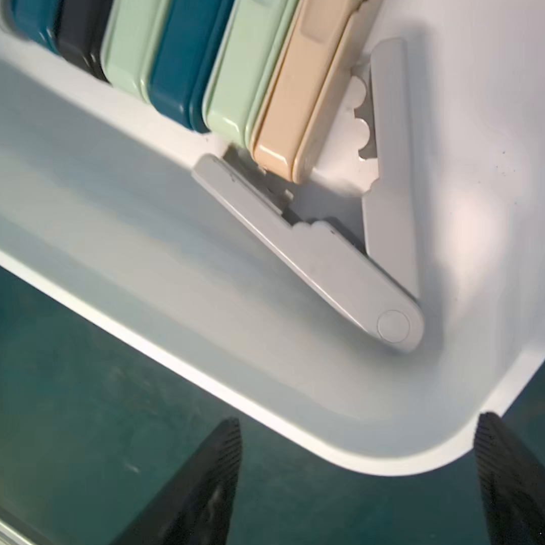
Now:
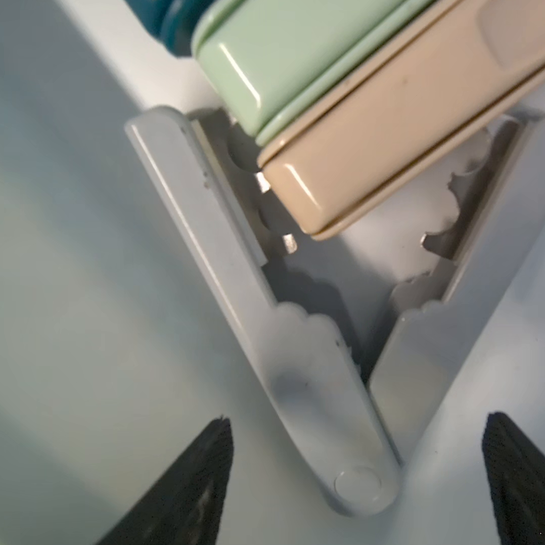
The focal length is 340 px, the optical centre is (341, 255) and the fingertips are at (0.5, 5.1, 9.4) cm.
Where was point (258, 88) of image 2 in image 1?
[234, 121]
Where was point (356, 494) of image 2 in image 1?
[396, 334]
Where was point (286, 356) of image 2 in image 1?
[310, 254]
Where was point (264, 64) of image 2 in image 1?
[231, 108]
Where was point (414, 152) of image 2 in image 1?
[309, 104]
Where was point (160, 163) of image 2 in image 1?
[208, 179]
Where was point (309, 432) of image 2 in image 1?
[345, 299]
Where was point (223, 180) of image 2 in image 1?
[241, 177]
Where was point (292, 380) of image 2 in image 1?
[319, 267]
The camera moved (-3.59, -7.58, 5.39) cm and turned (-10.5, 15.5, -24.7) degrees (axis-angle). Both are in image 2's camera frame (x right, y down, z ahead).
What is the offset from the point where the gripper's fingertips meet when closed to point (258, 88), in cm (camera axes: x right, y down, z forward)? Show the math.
In image 1: (234, 121)
Lens distortion: small
Without the rotation = (234, 121) rotated by (10.5, -15.5, 24.7) degrees = (205, -41)
Parallax in y = -41 − 88 = -129 px
Pixels from centre = -41 − 255 = -296 px
Depth = (focal length × move down − pixels from centre × move ahead) ÷ parallax = (340 × (-7.58) − (-296) × 5.39) ÷ (-129) = (-2577.2 − (-1595.44)) ÷ (-129) = -981.76 ÷ (-129) = 7.6 cm
Right of the camera ≈ -1.9 cm
Down from the camera ≈ -3.5 cm
From the fingertips = (right, down, depth) − fingertips = (-1.9, -3.5, 7.6) − (0.5, 5.1, 9.4) = (-2.4, -8.6, -1.8) cm
Between the fingers? no
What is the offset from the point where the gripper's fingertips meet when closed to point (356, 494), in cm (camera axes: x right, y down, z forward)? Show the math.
In image 1: (396, 334)
Lens distortion: small
Without the rotation = (396, 334) rotated by (10.5, -15.5, 24.7) degrees = (282, 268)
Parallax in y = 268 − 494 = -226 px
Pixels from centre = 268 − 255 = 13 px
Depth = (focal length × move down − pixels from centre × move ahead) ÷ parallax = (340 × (-7.58) − 13 × 5.39) ÷ (-226) = (-2577.2 − 70.07) ÷ (-226) = -2647.27 ÷ (-226) = 11.7 cm
Right of the camera ≈ 0.5 cm
Down from the camera ≈ 7.7 cm
From the fingertips = (right, down, depth) − fingertips = (0.5, 7.7, 11.7) − (0.5, 5.1, 9.4) = (0.0, 2.6, 2.3) cm
Between the fingers? no
